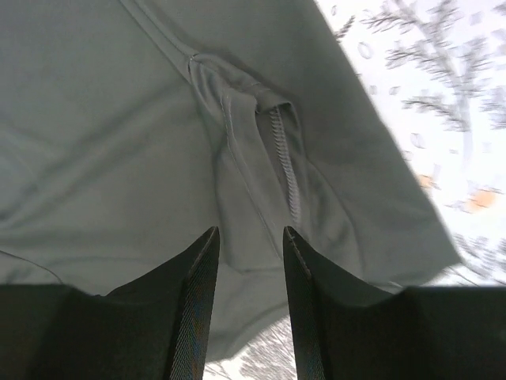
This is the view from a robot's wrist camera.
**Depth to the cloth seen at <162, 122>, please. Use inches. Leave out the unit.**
8.5

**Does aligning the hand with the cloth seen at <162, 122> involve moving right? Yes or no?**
No

